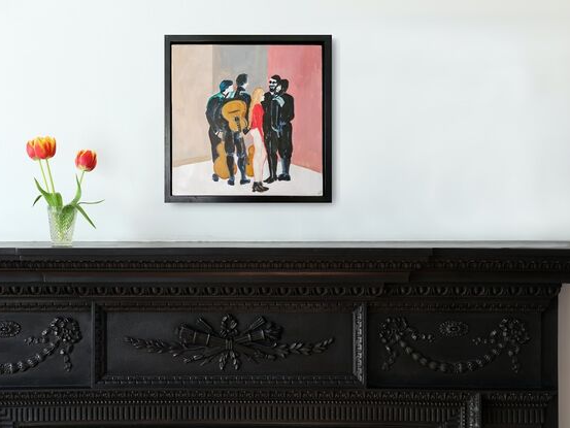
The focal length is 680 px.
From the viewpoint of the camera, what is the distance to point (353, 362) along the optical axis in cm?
201

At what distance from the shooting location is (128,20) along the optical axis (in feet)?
7.30

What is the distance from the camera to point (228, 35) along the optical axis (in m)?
2.22

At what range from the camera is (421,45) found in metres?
2.22

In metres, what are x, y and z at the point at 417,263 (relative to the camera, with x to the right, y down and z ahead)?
(0.36, 0.13, 1.84)

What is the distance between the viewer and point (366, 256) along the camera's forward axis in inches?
71.2

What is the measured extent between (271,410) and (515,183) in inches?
41.7

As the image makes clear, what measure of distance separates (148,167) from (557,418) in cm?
147

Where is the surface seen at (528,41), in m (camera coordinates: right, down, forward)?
(0.79, -0.56, 2.22)

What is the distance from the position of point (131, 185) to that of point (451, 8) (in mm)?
1192

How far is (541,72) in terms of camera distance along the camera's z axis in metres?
2.21

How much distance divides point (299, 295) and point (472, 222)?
65 centimetres

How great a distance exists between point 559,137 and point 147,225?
1.36 meters

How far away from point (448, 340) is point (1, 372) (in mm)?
1309

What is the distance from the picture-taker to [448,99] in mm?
2222

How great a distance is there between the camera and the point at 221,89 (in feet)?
7.28

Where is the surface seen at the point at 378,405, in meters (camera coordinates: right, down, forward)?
(0.28, 0.56, 2.01)

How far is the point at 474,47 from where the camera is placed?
2.22 meters
